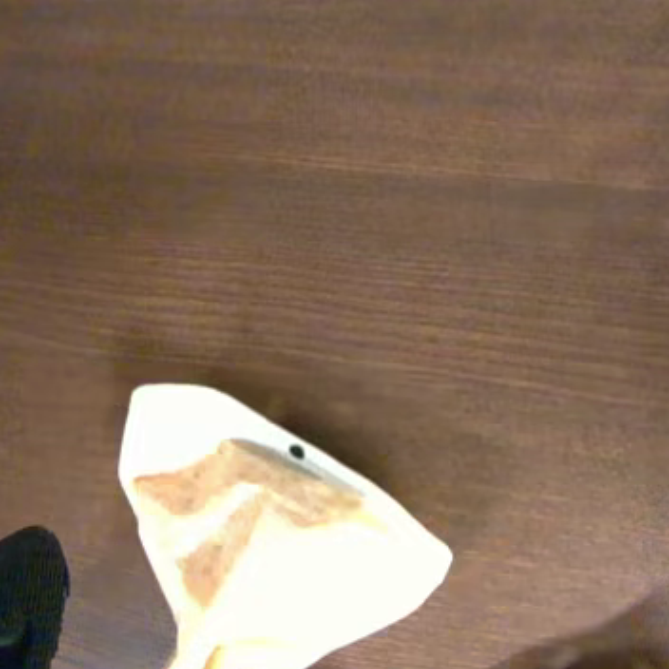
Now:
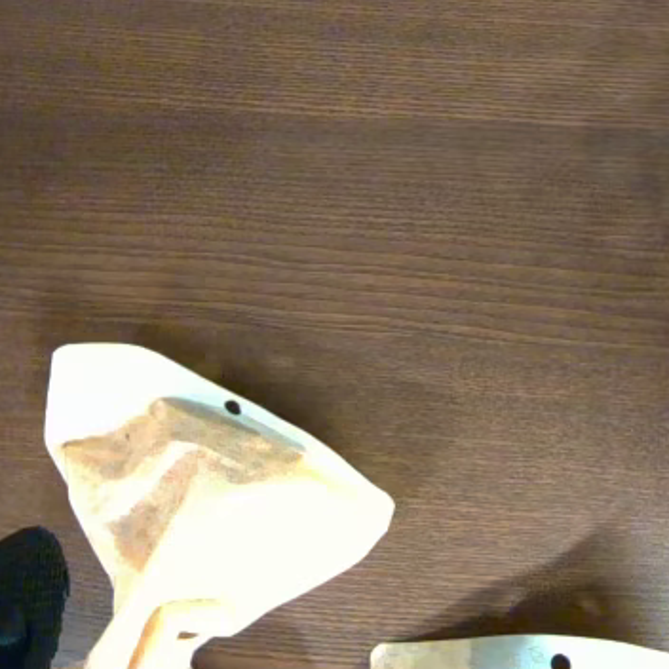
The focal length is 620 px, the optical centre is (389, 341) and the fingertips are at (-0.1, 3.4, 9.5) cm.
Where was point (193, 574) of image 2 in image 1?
[255, 613]
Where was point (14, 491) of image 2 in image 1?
[86, 520]
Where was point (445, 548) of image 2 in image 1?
[500, 601]
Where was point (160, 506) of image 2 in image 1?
[225, 545]
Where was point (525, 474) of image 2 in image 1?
[581, 531]
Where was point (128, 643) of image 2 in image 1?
out of view
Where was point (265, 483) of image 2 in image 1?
[326, 528]
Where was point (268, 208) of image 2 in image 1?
[337, 259]
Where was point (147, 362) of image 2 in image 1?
[218, 404]
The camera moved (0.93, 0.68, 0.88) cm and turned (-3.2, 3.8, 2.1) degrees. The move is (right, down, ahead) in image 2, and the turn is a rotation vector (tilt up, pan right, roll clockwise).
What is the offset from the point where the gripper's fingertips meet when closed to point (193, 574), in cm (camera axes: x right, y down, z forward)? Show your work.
In image 1: (255, 613)
Lens distortion: small
Corrected for the turn = (255, 613) rotated by (3.2, -3.8, -2.1) degrees = (224, 582)
Shift in x = 224 - 193 = 31 px
Pixels from centre = 224 - 389 = -165 px
Depth = (focal length * move right - pixels from centre * move ahead) / shift = (620 * 0.93 - (-165) * 0.88) / 31 = (576.6 - (-145.2)) / 31 = 721.8 / 31 = 23.3 cm
Right of the camera = (x - centre x) * depth / focal length = (193 - 389) * 23.3 / 620 = -7.4 cm
Down from the camera = (y - centre y) * depth / focal length = (574 - 341) * 23.3 / 620 = 8.8 cm
Offset = (right, down, depth) - fingertips = (-7.4, 8.8, 23.3) - (-0.1, 3.4, 9.5) = (-7.3, 5.4, 13.8) cm
Would the fingertips close on that exact spot? no
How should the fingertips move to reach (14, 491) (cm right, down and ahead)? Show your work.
In image 1: (86, 520)
Lens distortion: small
Corrected for the turn = (86, 520) rotated by (3.2, -3.8, -2.1) degrees = (45, 500)
Shift in x = 45 - 14 = 31 px
Pixels from centre = 45 - 389 = -344 px
Depth = (focal length * move right - pixels from centre * move ahead) / shift = (620 * 0.93 - (-344) * 0.88) / 31 = (576.6 - (-302.72)) / 31 = 879.32 / 31 = 28.4 cm
Right of the camera: about -17.4 cm
Down from the camera: about 6.9 cm
Offset = (right, down, depth) - fingertips = (-17.4, 6.9, 28.4) - (-0.1, 3.4, 9.5) = (-17.3, 3.5, 18.9) cm
Would the fingertips close on that exact spot? no
